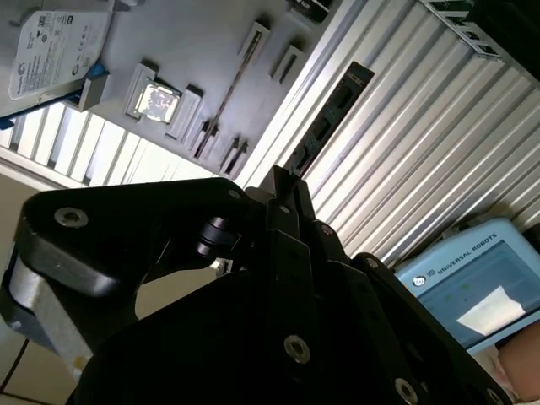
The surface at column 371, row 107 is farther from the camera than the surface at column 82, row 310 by 28 centimetres.
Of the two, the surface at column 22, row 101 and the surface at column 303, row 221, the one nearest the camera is the surface at column 303, row 221.
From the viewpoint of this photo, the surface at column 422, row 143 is 37 centimetres away.
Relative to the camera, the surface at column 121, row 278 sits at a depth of 7 centimetres.
